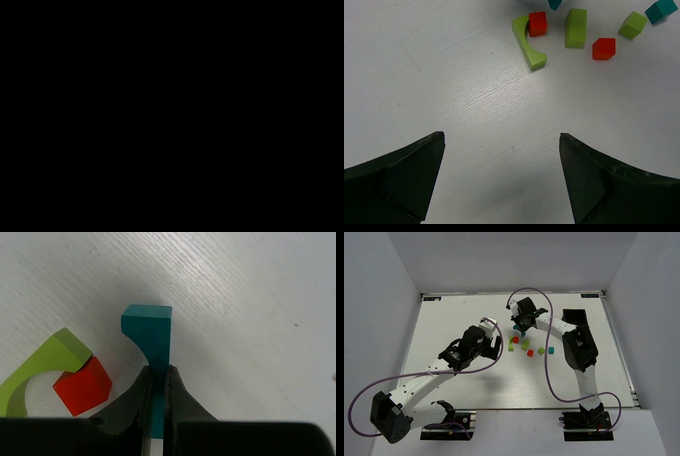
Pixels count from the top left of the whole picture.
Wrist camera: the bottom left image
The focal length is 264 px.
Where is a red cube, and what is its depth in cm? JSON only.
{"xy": [83, 385], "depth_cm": 16.0}
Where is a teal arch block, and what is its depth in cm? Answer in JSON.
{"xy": [149, 329], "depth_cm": 13.2}
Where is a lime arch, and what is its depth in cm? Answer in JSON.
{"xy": [30, 374], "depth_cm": 15.6}
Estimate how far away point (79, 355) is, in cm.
16.1
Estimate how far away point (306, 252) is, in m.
0.18
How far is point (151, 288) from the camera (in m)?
0.17
